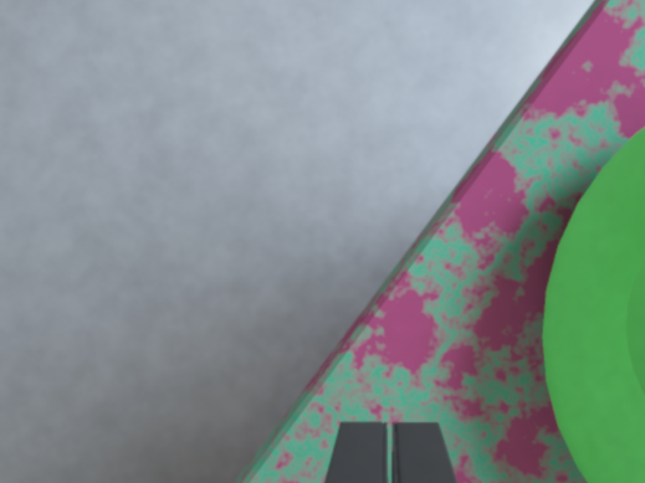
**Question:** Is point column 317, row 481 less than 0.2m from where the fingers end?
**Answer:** yes

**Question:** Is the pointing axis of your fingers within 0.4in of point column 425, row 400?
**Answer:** no

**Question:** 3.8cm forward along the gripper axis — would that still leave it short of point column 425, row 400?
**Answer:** yes

